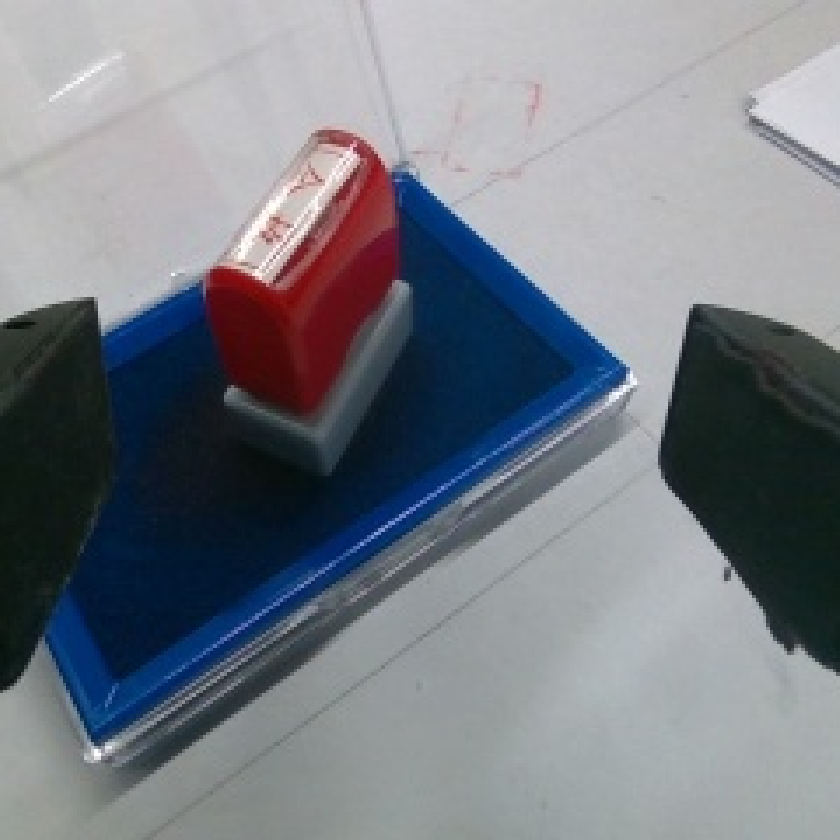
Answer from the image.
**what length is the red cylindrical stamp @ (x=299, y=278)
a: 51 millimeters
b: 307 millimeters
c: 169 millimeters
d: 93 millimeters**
a

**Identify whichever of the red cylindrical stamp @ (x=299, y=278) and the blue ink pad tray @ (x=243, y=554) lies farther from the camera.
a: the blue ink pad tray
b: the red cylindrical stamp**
a

